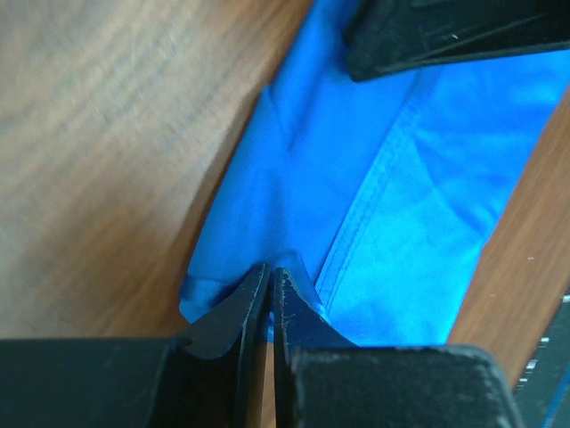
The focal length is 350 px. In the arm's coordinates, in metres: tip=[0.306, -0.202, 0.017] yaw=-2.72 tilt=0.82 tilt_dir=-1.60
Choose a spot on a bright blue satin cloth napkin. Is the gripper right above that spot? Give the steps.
Bright blue satin cloth napkin: at (370, 187)
Where the gripper would land: (265, 270)
Gap right in the image ~ 0.058 m
Gap up in the image ~ 0.036 m
Image right, in the arm's axes = (cos(yaw), sin(yaw)) = (cos(-2.72), sin(-2.72)) = (-0.912, -0.409)
Image up, in the arm's axes = (-sin(yaw), cos(yaw)) = (0.409, -0.912)
Move = gap right * image right + gap up * image up = 0.058 * (-0.912, -0.409) + 0.036 * (0.409, -0.912) = (-0.038, -0.057) m
Target = tip + move = (0.306, -0.202) + (-0.038, -0.057) = (0.268, -0.259) m
Distance to move = sqrt((-0.038)**2 + (-0.057)**2) = 0.069 m
Lined up (within 0.02 m)? 0.069 >= 0.02, so no
